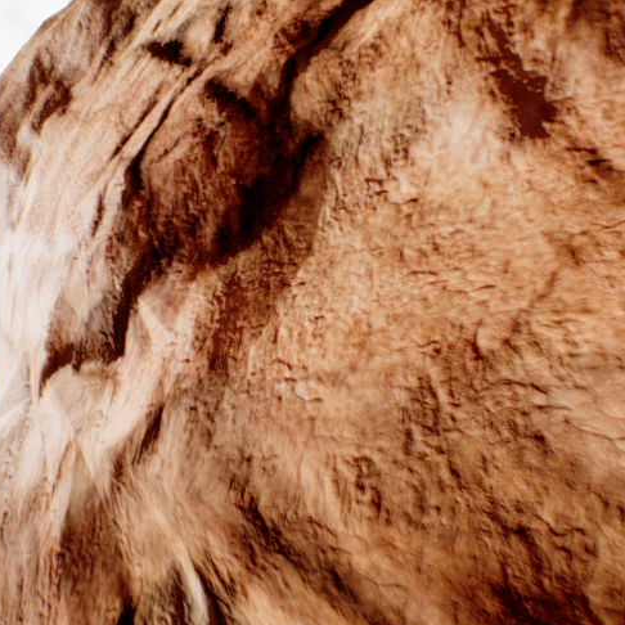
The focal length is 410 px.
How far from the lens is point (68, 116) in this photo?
21.3ft

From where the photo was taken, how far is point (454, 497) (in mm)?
1604

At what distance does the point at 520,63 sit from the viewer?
2417 millimetres

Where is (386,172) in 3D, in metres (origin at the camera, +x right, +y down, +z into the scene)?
(0.48, -0.94, 2.74)

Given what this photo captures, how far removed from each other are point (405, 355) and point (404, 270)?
0.60 metres

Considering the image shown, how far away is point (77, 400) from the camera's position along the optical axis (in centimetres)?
353

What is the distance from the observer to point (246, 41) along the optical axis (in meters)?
3.81

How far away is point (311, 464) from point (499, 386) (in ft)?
2.90

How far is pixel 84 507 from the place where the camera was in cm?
317

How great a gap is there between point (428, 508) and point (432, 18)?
2.91 metres

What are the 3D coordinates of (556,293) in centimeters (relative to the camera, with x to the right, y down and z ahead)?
(102, -9, 183)

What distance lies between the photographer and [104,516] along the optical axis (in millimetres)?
3111

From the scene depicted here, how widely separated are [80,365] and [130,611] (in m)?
2.04

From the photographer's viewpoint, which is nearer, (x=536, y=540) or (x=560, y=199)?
(x=536, y=540)

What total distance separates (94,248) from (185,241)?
1112 mm

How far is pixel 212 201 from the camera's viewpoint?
10.6 feet

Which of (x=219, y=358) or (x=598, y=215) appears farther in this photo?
(x=219, y=358)

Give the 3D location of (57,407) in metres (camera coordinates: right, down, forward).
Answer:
(-2.33, 0.86, 3.61)

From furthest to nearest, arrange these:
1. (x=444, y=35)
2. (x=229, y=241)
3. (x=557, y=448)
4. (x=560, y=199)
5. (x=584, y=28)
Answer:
(x=229, y=241), (x=444, y=35), (x=584, y=28), (x=560, y=199), (x=557, y=448)

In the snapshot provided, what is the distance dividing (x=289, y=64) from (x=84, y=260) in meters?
2.63

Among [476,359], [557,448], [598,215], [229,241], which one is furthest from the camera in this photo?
[229,241]

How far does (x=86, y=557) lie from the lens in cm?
311

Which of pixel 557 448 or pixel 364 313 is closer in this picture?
pixel 557 448
